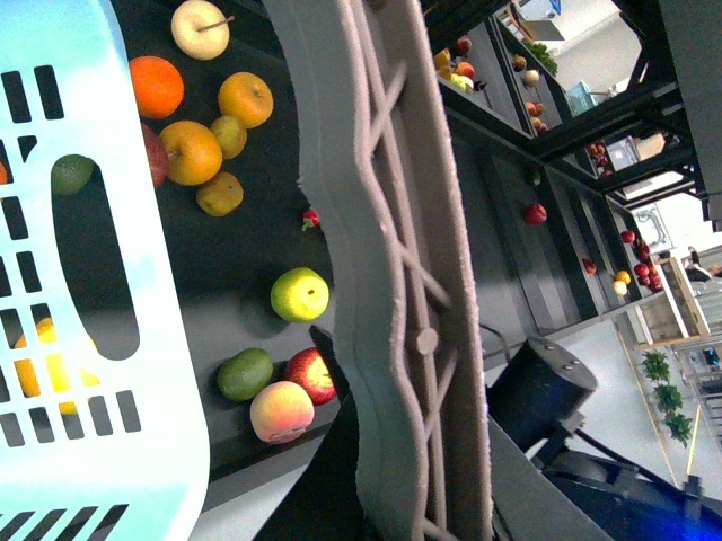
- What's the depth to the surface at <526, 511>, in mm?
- 61 millimetres
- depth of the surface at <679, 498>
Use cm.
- 27.4 centimetres
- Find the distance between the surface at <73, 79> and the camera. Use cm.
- 20.8 centimetres
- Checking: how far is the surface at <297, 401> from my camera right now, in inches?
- 21.9 inches
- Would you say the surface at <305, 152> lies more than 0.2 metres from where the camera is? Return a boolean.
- false
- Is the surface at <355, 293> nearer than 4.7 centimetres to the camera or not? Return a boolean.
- false
